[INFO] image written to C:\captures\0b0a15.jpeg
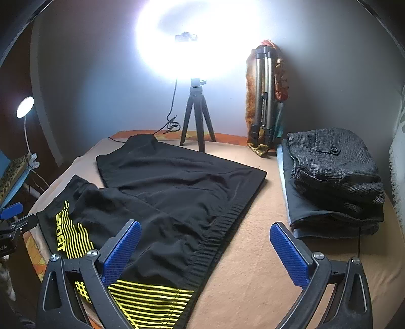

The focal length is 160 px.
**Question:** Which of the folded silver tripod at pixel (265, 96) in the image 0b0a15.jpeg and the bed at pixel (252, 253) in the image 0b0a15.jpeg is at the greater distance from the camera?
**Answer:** the folded silver tripod

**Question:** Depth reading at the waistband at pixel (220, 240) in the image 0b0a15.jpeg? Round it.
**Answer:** ~9 in

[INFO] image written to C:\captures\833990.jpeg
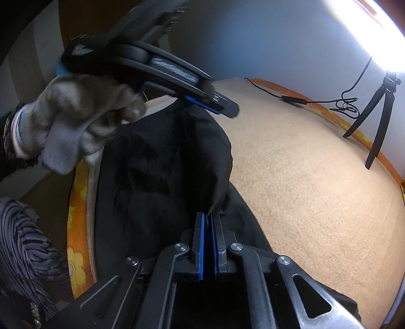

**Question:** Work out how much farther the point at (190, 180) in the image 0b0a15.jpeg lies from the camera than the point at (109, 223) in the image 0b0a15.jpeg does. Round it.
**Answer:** ~4 in

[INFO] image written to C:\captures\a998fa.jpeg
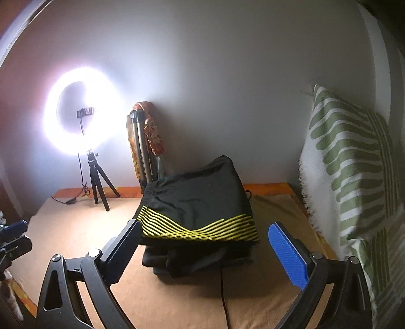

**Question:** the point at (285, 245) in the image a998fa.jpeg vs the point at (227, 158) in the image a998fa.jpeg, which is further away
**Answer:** the point at (227, 158) in the image a998fa.jpeg

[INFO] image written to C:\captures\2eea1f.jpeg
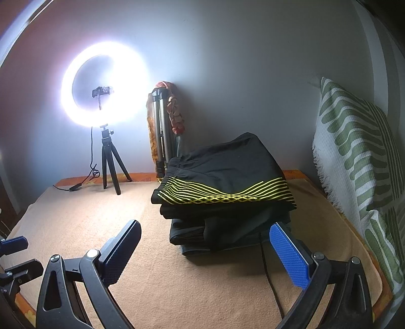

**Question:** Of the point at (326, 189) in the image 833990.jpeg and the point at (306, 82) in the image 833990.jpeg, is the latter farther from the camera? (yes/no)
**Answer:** yes

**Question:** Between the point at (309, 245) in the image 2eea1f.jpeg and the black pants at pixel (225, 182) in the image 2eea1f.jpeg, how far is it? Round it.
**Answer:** ~9 in

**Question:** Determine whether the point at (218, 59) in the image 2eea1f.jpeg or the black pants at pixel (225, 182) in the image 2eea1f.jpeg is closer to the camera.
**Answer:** the black pants at pixel (225, 182) in the image 2eea1f.jpeg

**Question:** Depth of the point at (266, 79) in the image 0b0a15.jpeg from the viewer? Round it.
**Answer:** ~13 in

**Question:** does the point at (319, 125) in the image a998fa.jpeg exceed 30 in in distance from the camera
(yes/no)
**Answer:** no

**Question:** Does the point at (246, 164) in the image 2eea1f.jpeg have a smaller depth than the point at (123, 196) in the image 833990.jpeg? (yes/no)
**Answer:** no

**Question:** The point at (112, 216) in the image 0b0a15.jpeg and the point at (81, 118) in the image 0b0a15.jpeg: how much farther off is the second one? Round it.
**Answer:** ~14 in

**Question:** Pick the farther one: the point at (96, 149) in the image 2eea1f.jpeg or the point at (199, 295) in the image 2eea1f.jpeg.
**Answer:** the point at (96, 149) in the image 2eea1f.jpeg

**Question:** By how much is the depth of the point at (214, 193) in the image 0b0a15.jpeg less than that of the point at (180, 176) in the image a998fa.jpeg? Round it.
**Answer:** 4 in

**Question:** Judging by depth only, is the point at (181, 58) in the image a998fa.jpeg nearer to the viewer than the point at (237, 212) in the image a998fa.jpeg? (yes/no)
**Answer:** no

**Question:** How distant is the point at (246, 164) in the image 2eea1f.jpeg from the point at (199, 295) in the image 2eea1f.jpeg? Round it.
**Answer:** ~11 in

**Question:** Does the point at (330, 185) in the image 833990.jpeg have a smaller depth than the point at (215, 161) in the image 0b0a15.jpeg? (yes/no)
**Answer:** yes

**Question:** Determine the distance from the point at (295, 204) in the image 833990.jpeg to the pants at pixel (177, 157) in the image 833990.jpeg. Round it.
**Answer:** ~6 in

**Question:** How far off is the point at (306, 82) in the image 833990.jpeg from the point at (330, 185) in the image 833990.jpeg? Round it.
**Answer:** ~14 in

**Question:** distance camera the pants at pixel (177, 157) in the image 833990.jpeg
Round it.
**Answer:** ~8 in

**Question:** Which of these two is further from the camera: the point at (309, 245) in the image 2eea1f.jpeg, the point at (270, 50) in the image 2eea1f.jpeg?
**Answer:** the point at (270, 50) in the image 2eea1f.jpeg

